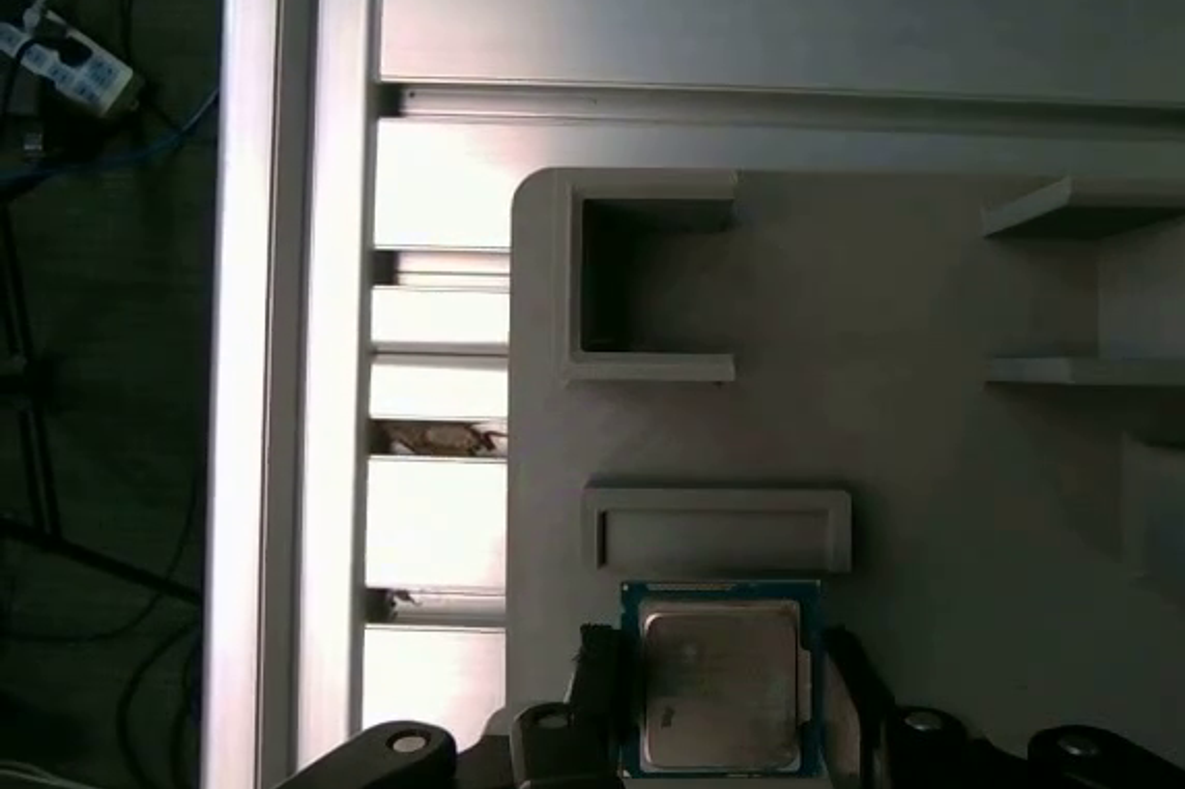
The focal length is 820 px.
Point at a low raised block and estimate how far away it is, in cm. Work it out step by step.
Pixel: (715, 529)
Edges: (582, 529), (849, 535)
Apparent span = √((849 - 582)² + (535 - 529)²) = 267 px
Physical span ≈ 5.7 cm
Depth = focal length · physical span / apparent span = 820 · 5.7 / 267 = 17.5 cm
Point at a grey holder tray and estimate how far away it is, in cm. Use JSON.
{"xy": [933, 435], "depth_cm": 18.7}
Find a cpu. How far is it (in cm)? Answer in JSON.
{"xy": [719, 680], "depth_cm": 14.9}
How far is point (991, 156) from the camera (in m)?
0.20
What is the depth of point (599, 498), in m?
0.18
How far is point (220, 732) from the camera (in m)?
0.19
